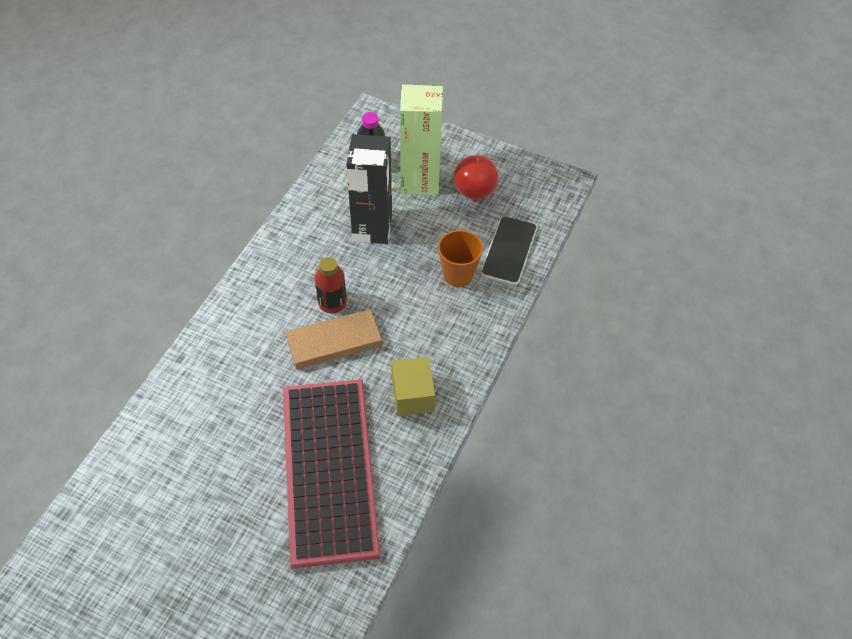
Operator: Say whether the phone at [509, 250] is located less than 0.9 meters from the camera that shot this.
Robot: No.
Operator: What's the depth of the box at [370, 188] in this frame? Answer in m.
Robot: 1.55 meters.
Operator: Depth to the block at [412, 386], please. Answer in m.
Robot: 1.44 meters.
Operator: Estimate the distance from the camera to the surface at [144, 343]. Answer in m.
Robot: 2.49 meters.
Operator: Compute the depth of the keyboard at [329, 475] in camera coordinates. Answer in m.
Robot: 1.40 meters.
